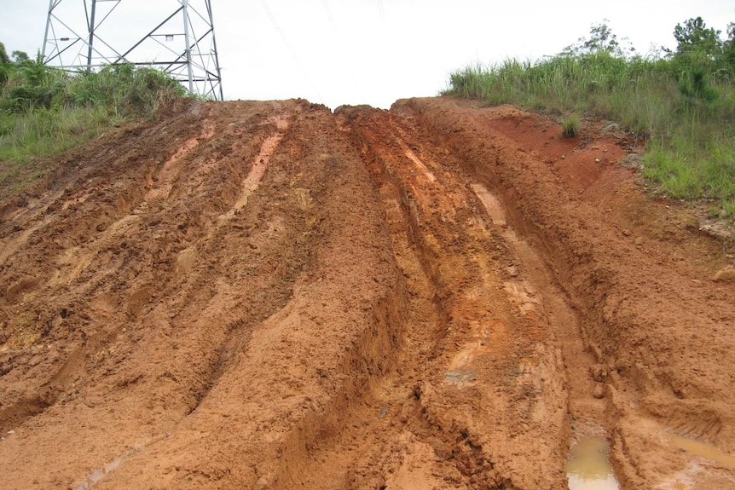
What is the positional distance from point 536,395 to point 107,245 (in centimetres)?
500

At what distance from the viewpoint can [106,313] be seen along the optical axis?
5805 millimetres

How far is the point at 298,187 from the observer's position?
8.34 metres

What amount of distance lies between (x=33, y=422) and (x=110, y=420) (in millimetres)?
694

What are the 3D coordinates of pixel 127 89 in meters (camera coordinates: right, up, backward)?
(-4.85, 3.13, -12.04)

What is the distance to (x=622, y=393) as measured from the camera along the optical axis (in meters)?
4.78

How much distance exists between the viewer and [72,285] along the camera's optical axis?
6.30 meters

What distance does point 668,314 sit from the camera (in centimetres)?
538

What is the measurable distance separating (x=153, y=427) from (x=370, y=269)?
2894 mm

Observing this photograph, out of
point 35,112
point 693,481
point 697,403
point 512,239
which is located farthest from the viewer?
point 35,112

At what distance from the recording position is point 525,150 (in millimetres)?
9320

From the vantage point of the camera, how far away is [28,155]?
10172 mm

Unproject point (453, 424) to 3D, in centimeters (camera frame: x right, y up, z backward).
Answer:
(63, -133, -439)

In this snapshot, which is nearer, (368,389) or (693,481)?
(693,481)

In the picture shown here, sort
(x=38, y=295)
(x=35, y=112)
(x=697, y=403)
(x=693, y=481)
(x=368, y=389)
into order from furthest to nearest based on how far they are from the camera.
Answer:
1. (x=35, y=112)
2. (x=38, y=295)
3. (x=368, y=389)
4. (x=697, y=403)
5. (x=693, y=481)

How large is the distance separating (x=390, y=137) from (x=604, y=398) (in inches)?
246

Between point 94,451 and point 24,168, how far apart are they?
724cm

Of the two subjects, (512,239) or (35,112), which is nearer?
(512,239)

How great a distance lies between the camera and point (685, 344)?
4.91 m

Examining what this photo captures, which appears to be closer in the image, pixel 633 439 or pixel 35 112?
pixel 633 439

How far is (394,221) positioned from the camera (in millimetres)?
7797

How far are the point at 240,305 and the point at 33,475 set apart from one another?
2425mm

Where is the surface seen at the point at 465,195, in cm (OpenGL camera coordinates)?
(134, 67, -811)
